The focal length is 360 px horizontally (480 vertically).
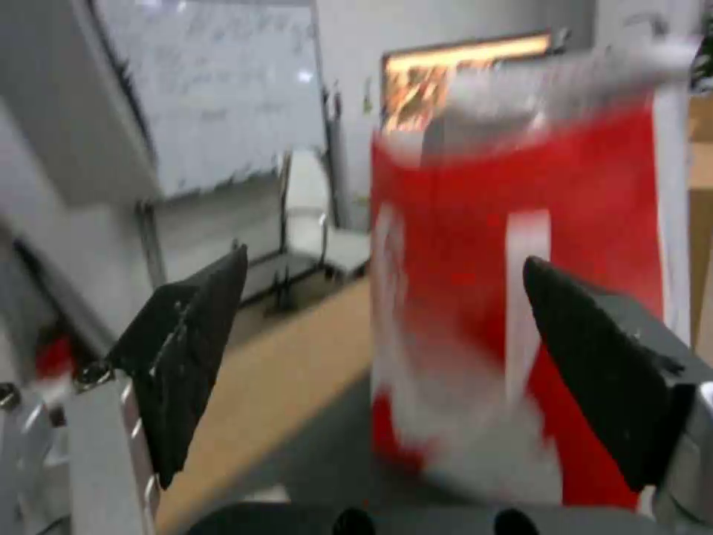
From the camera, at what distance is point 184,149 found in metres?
2.56

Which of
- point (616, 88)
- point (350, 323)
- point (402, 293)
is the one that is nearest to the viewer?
point (402, 293)

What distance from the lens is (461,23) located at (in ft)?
14.17

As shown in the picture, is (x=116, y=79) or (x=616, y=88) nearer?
(x=616, y=88)

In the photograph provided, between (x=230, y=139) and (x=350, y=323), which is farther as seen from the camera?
(x=230, y=139)

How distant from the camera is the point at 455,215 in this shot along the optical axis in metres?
0.21

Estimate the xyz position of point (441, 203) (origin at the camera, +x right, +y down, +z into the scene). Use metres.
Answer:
(0.051, -0.029, 0.217)

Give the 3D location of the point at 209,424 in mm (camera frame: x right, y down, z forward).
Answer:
(-215, 172, 532)

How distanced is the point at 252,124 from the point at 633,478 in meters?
3.09

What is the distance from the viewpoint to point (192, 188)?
103.60 inches

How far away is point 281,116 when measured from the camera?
308.0 centimetres

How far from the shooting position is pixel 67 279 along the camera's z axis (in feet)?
7.41

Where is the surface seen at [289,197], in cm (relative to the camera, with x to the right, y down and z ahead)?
(-45.4, -37.0, 248.3)

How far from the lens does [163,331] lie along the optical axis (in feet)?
0.28

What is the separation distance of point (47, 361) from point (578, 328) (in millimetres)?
2685

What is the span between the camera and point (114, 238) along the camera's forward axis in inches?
94.78

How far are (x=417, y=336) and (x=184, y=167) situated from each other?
270.7cm

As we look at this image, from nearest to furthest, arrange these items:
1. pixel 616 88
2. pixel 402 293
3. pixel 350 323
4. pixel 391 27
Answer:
pixel 402 293, pixel 616 88, pixel 350 323, pixel 391 27

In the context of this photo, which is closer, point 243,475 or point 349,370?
point 243,475

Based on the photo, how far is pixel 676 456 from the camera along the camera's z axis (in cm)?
7.2

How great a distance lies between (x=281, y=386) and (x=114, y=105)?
1.14 meters

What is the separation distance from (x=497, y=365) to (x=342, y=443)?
290mm

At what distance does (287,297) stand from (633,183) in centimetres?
320.8
